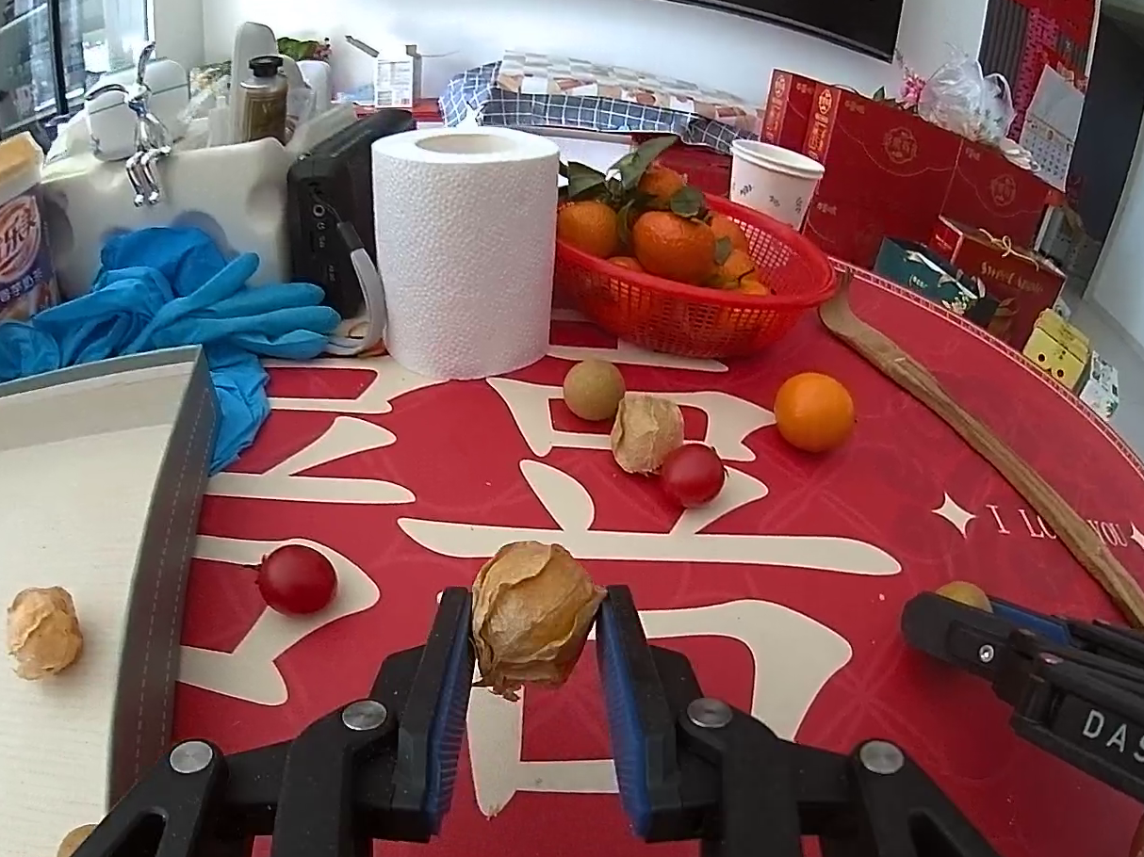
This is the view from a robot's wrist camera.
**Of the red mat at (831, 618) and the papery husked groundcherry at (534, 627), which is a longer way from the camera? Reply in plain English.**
The red mat is farther.

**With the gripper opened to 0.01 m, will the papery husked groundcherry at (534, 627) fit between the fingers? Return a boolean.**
False

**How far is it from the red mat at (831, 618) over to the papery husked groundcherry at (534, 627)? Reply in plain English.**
Roughly 0.12 m in a straight line.

